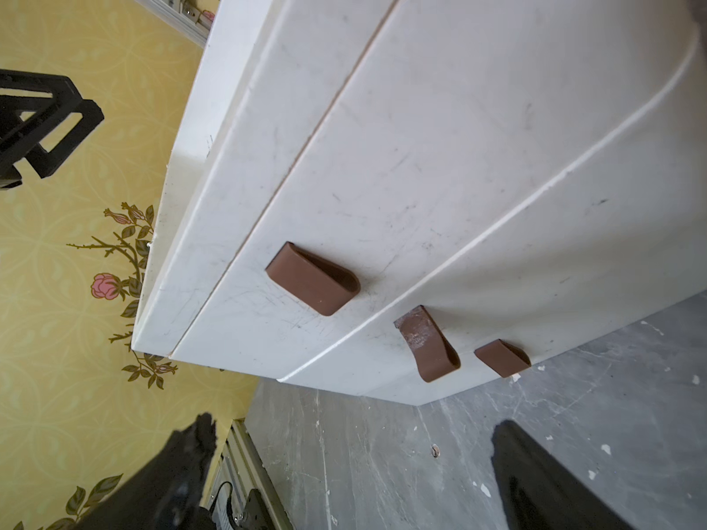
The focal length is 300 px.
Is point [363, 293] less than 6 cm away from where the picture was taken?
no
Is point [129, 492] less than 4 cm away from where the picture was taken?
no
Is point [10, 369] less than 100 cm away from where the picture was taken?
yes
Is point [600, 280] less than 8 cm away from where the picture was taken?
no
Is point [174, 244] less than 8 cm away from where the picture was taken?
no
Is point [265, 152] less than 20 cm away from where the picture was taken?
yes
